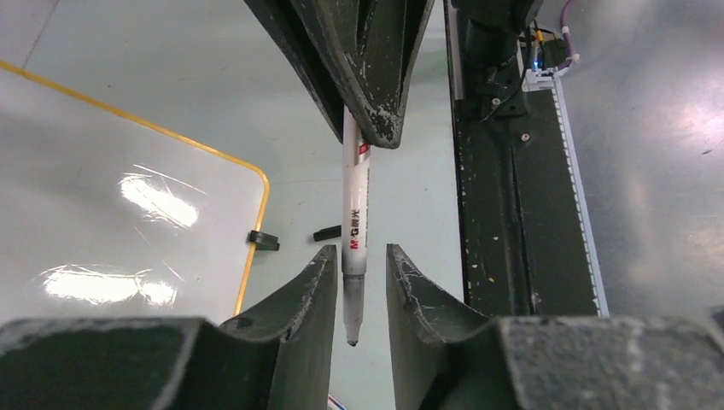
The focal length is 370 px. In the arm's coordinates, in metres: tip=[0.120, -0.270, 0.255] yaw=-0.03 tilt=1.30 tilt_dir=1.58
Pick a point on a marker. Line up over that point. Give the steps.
Marker: pixel (355, 149)
Spot straight below the gripper: (360, 252)
Offset right in the picture ≈ 0.002 m
Offset up in the picture ≈ 0.030 m
Picture right, in the arm's axes = (cos(yaw), sin(yaw)) = (cos(-0.03), sin(-0.03)) = (1.000, -0.030)
Picture up, in the arm's axes = (-sin(yaw), cos(yaw)) = (0.030, 1.000)
Move = offset right × picture right + offset up × picture up = 0.002 × (1.000, -0.030) + 0.030 × (0.030, 1.000) = (0.003, 0.030) m
New position = tip + move = (0.120, -0.270) + (0.003, 0.030) = (0.123, -0.240) m
Distance to move = √(0.003² + 0.030²) = 0.030 m
Lined up to begin with (within 0.02 m)? 0.030 ≥ 0.02, so no
